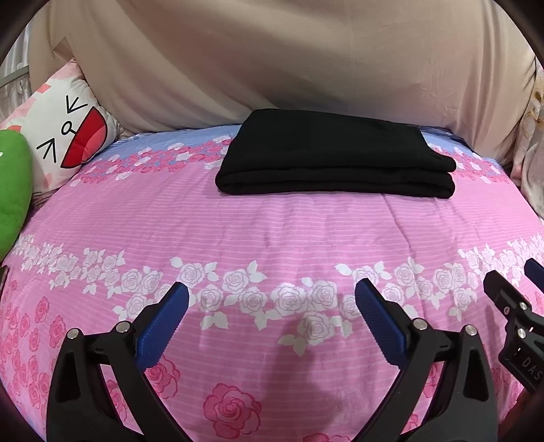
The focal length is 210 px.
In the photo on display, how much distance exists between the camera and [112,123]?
42.8 cm

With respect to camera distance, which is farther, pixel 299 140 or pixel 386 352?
pixel 299 140

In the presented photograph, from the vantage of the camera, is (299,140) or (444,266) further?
(299,140)

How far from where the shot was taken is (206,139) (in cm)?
40.1

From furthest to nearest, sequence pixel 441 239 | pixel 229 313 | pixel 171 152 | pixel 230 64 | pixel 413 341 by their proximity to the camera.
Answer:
pixel 171 152 → pixel 230 64 → pixel 441 239 → pixel 229 313 → pixel 413 341

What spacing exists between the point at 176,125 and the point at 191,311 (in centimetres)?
47.9

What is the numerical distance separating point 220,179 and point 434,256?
0.803 feet

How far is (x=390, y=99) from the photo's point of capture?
0.33 metres

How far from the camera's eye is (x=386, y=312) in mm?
75

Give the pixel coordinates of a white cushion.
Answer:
[68,135]

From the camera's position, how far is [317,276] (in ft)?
0.52

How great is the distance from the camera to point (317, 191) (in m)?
0.24

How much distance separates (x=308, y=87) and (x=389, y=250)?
0.32 meters

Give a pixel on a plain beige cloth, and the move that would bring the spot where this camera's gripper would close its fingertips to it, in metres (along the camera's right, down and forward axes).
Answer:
(272,61), offset (0.002, -0.313, 0.157)

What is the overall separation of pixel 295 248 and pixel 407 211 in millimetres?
148

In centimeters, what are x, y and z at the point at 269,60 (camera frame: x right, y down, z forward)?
(-0.3, -28.1, 28.7)

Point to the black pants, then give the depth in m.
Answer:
[335,156], 0.213 m

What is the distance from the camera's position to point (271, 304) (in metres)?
0.14

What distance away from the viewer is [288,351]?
11.5 centimetres

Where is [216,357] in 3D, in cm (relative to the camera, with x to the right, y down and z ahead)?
(-3.5, 8.9, 11.2)

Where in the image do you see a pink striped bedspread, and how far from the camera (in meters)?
[272, 231], 0.197 meters
